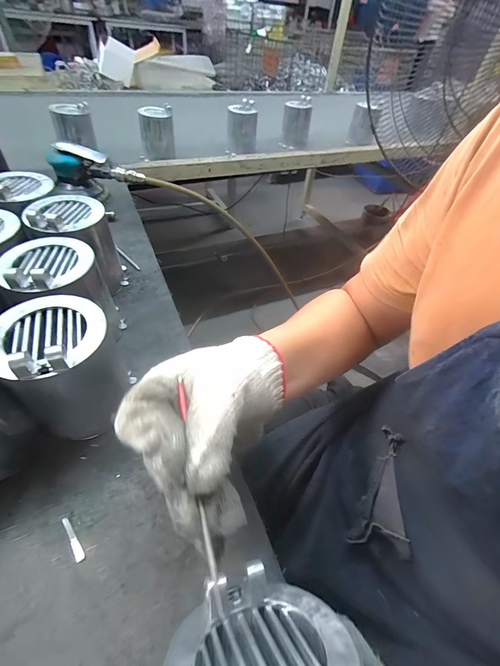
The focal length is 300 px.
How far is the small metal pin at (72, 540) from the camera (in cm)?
23.9
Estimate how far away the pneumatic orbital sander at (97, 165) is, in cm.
56.3
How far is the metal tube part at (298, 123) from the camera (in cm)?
94.8
